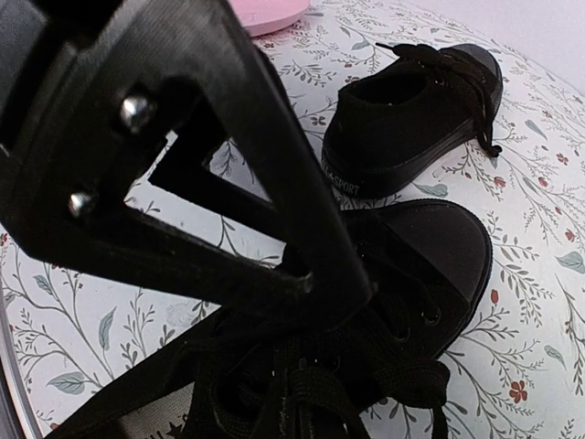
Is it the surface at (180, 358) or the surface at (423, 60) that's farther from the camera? surface at (423, 60)
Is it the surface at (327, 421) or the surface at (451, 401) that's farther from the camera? surface at (451, 401)
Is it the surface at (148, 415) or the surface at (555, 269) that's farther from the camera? surface at (555, 269)
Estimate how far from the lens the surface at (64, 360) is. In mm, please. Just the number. 147
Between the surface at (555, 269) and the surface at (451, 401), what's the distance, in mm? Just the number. 127
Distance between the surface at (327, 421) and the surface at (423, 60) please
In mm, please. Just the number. 230
